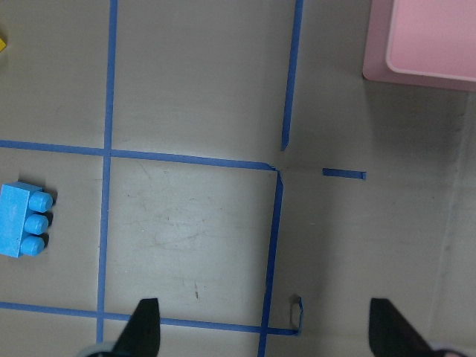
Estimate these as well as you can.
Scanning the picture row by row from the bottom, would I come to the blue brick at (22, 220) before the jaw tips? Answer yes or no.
No

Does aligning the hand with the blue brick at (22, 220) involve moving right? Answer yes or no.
No

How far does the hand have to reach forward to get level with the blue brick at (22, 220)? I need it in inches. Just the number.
10.4

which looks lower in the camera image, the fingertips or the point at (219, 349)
The point at (219, 349)

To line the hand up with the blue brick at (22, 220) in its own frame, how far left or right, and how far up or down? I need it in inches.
left: 11.2 and down: 0.9

